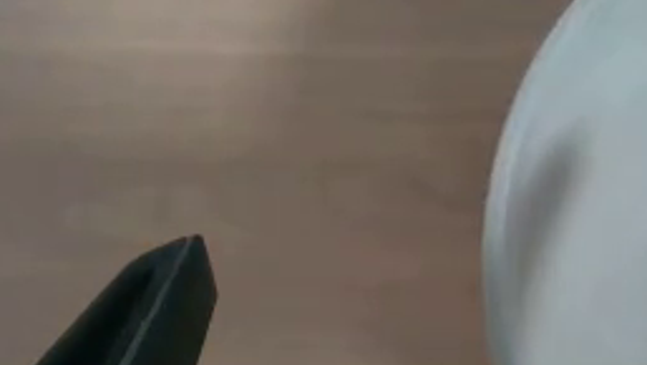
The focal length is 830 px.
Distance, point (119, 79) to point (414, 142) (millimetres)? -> around 72 mm
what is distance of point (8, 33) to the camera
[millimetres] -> around 217 mm
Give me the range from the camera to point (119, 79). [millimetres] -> around 212 mm
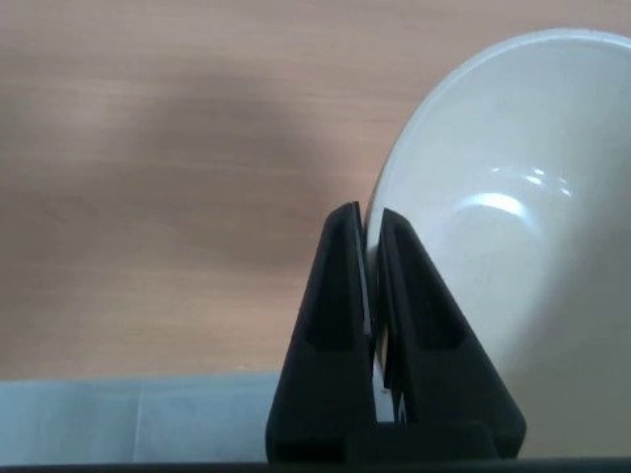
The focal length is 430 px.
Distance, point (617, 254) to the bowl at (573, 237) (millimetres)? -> around 17 mm
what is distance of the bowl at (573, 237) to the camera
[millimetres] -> around 165 mm
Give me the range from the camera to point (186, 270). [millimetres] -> around 307 mm
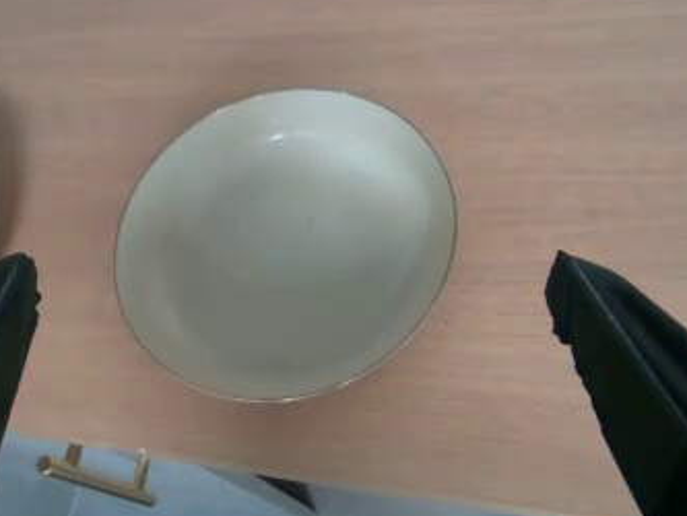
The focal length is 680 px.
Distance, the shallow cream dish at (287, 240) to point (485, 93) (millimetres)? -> around 113 mm
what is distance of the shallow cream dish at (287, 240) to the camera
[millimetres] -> around 308 mm
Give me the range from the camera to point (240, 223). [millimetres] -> around 315 mm
